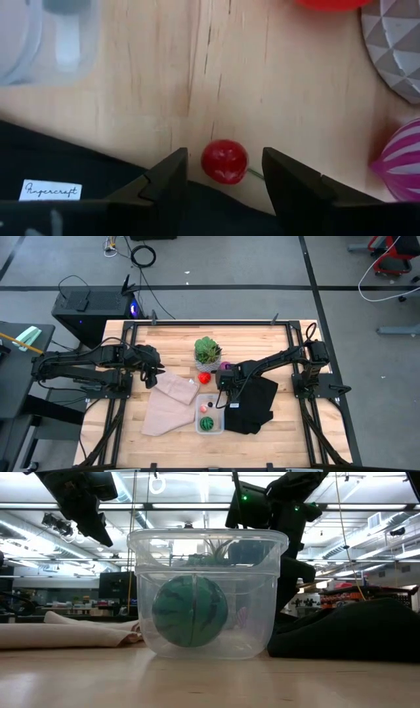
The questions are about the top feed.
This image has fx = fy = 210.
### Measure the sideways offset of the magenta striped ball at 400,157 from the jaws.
Right by 8 cm

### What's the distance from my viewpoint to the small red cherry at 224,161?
11 cm

